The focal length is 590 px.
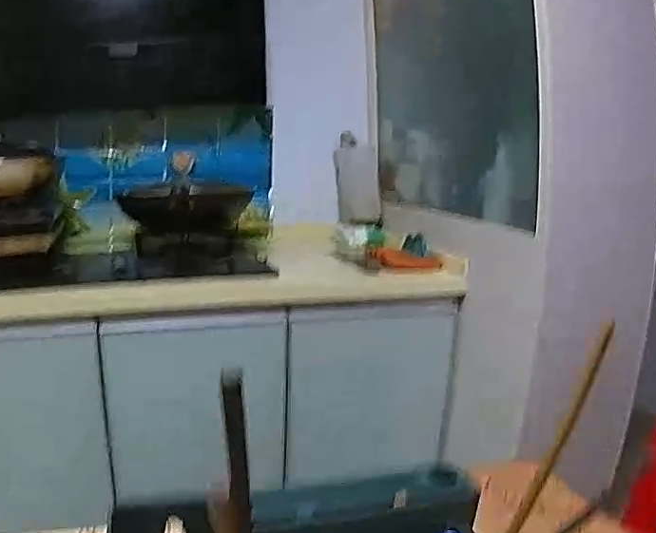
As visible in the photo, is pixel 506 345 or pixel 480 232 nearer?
pixel 506 345

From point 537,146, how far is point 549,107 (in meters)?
0.079

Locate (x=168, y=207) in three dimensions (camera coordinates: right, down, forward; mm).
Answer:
(-324, -127, 1182)

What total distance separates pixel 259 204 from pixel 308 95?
350 millimetres

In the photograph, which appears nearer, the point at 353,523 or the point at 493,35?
the point at 353,523

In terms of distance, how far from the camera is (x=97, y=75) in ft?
4.402

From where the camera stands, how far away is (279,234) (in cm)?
168.4

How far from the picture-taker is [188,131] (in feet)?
5.094

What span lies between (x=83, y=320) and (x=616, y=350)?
3.417 ft

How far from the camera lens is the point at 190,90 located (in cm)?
142.8

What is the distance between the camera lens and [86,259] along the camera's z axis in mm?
1263

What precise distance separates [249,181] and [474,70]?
72.8 centimetres

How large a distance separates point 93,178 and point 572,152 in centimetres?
118.0

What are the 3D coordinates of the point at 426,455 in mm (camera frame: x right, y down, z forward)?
(241, 429, 1313)

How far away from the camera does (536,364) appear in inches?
39.99

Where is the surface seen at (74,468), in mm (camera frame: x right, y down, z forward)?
(-508, 405, 1054)

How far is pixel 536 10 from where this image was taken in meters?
0.938

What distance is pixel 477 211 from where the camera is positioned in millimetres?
1208

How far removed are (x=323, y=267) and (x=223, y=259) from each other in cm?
22.5

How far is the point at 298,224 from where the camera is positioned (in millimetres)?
1704

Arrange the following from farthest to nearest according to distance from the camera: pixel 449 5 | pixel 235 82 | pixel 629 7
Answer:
pixel 235 82
pixel 449 5
pixel 629 7

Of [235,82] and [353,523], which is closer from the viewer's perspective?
[353,523]

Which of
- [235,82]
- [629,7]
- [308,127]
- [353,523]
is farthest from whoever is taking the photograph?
[308,127]
